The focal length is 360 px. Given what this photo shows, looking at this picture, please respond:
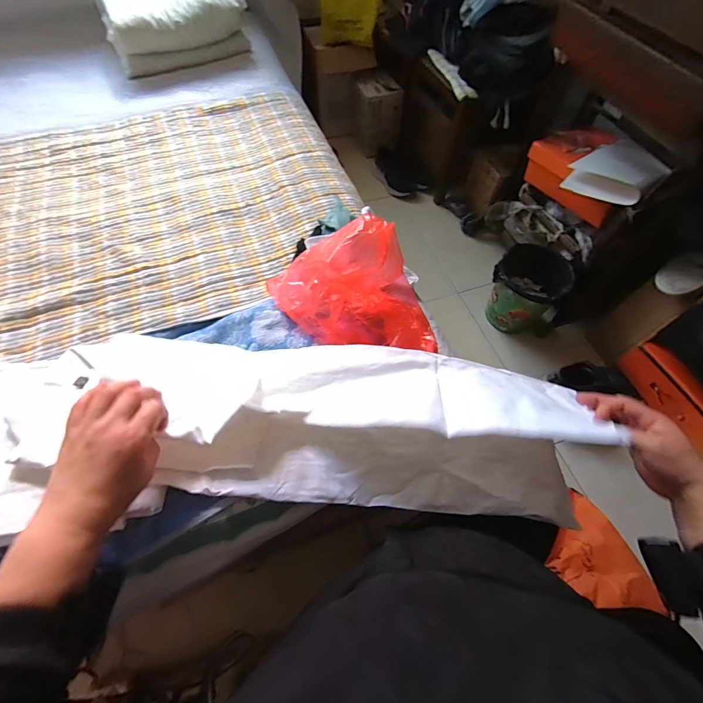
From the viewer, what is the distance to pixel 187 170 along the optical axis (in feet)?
3.019

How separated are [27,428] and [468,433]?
1.759ft

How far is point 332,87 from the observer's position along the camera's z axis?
65.73 inches

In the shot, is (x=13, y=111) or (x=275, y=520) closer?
(x=275, y=520)

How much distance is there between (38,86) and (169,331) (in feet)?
3.676

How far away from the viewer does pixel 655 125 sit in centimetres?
80.2

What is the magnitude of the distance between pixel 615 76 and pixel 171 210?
1094 millimetres

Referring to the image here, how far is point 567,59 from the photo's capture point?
988mm

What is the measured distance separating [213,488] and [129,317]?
452 mm

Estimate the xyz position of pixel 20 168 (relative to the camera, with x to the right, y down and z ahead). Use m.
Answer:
(-0.849, -0.470, 0.907)

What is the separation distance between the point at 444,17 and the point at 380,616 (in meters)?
1.754

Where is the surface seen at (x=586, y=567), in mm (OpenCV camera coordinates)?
(501, 463, 771)

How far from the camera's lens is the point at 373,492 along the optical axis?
0.471 metres

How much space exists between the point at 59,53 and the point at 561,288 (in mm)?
1857

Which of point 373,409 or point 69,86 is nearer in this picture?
point 373,409

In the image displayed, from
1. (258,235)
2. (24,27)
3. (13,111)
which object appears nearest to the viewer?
(258,235)

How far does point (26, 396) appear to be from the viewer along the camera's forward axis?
46.3 centimetres

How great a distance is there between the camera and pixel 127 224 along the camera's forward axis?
0.828 metres

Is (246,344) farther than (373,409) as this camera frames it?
Yes

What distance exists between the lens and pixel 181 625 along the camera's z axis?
0.841 metres

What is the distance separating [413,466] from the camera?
0.488 meters

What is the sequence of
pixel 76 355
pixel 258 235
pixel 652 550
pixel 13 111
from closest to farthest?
pixel 652 550 → pixel 76 355 → pixel 258 235 → pixel 13 111

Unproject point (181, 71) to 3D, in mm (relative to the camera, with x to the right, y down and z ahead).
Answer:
(-579, -955, 1202)
